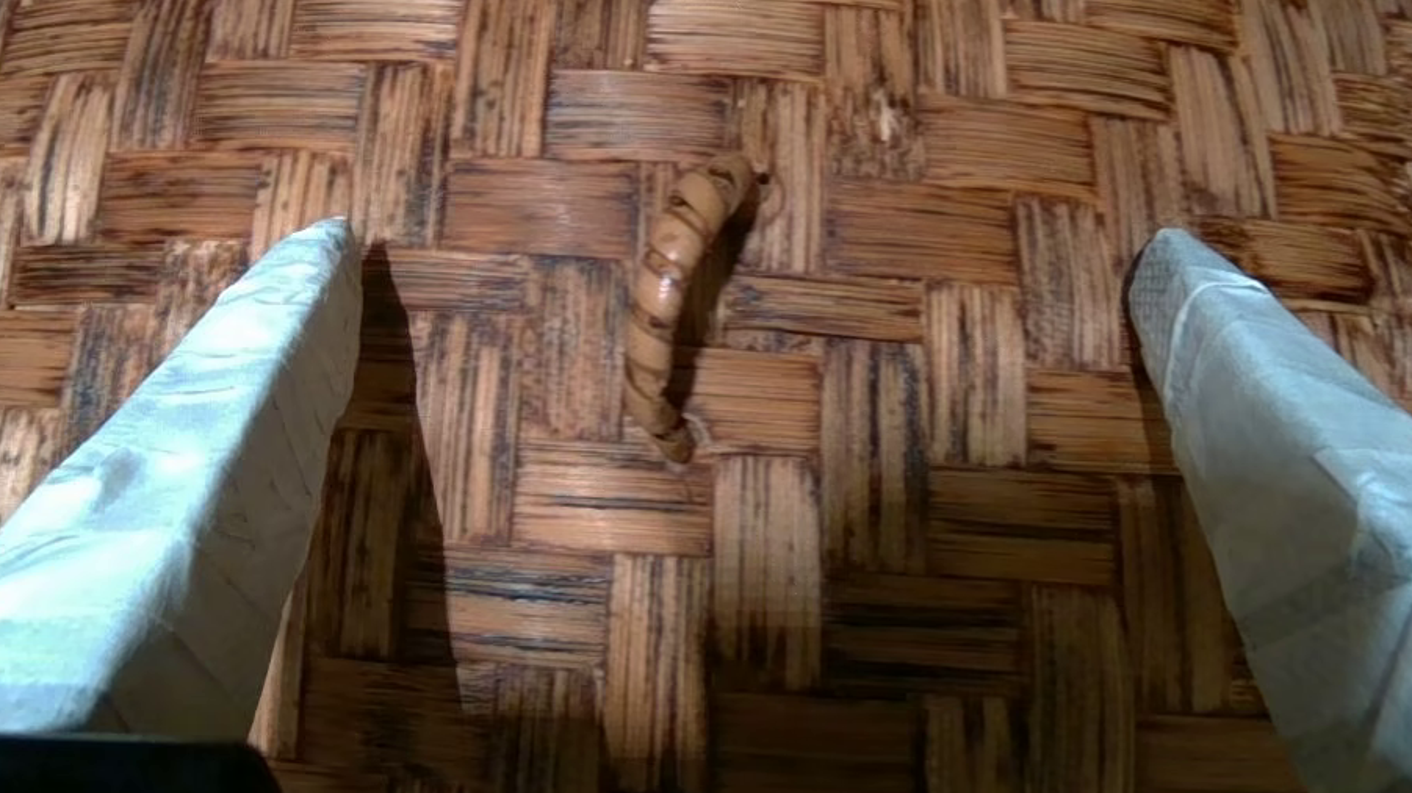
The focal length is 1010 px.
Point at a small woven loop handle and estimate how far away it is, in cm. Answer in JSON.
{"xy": [714, 188], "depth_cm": 13.2}
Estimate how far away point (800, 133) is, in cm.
14.3
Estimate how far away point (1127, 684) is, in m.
0.123
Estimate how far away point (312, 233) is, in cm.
12.3
